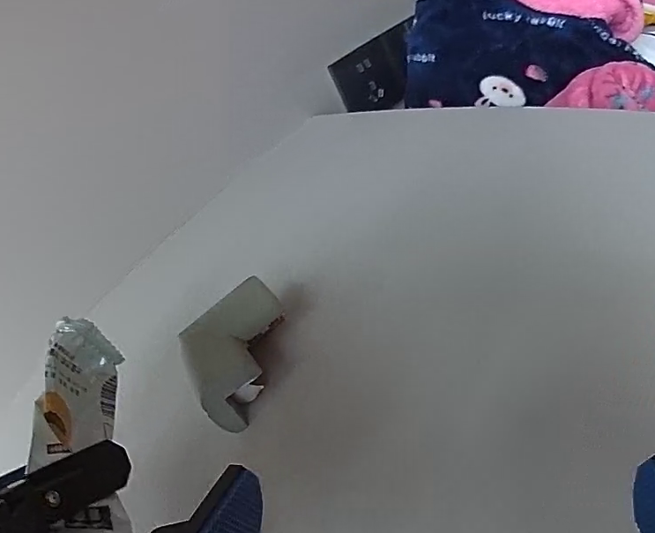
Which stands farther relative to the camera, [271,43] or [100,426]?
[271,43]

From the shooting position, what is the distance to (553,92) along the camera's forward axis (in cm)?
47.1

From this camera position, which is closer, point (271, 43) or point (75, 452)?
point (75, 452)

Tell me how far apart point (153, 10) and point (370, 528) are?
45.6cm

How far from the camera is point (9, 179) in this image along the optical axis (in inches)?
15.40

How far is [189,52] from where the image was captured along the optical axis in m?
0.47

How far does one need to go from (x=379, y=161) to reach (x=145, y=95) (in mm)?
227

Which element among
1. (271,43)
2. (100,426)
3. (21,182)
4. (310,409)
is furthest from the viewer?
(271,43)

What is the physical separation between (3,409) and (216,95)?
13.53 inches

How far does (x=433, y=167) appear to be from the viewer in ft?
1.16

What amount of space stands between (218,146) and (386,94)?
0.22 meters

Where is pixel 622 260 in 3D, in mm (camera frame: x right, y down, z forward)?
(128, -5, 213)

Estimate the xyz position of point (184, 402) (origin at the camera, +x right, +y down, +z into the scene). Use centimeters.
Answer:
(-8.1, 7.2, 28.6)

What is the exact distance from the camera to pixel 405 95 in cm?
60.0

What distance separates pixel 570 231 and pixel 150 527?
0.25m

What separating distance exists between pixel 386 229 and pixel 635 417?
0.627ft

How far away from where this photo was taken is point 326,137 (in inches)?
19.39

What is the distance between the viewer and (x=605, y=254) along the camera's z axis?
221mm

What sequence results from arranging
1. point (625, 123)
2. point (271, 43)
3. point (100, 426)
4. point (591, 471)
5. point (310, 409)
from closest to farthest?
point (591, 471)
point (100, 426)
point (310, 409)
point (625, 123)
point (271, 43)

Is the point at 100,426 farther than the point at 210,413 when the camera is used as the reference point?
No

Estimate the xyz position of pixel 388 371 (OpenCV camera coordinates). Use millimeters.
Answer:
(26, 45, 231)

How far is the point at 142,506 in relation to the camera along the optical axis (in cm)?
23.9

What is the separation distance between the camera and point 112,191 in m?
0.45
